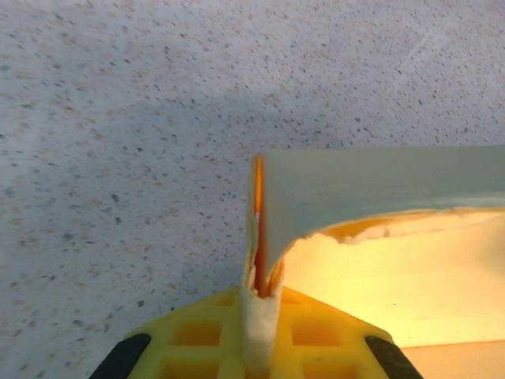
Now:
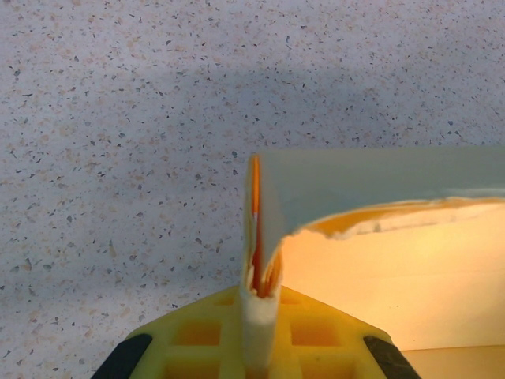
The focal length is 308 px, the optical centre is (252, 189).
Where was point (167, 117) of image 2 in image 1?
[14, 165]
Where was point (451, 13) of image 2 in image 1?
[338, 10]
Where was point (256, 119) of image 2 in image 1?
[139, 149]
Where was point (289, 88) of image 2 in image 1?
[176, 106]
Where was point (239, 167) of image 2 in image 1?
[123, 213]
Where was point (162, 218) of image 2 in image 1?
[19, 305]
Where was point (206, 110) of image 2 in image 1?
[69, 148]
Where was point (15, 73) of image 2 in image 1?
out of view
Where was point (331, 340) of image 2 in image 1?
on the gripper
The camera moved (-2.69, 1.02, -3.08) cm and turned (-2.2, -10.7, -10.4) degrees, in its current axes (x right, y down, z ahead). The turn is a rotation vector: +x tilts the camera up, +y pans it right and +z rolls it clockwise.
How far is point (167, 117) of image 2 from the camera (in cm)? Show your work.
In image 1: (14, 165)
Lens distortion: small
Corrected for the turn = (14, 165) rotated by (2.2, 10.7, 10.4) degrees = (102, 123)
Disparity in x = 102 - 167 = -65 px
Pixels from centre = 102 - 252 = -150 px
Depth = (focal length * move right - pixels from centre * move ahead) / disparity = (308 * (-2.69) - (-150) * (-3.08)) / (-65) = (-828.52 - 462) / (-65) = -1290.52 / (-65) = 19.9 cm
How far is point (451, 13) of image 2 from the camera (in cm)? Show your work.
In image 1: (338, 10)
Lens distortion: small
Corrected for the turn = (338, 10) rotated by (2.2, 10.7, 10.4) degrees = (444, 4)
Disparity in y = 4 - 13 = -9 px, too small to triangulate
Estimated depth ≈ 27.0 cm
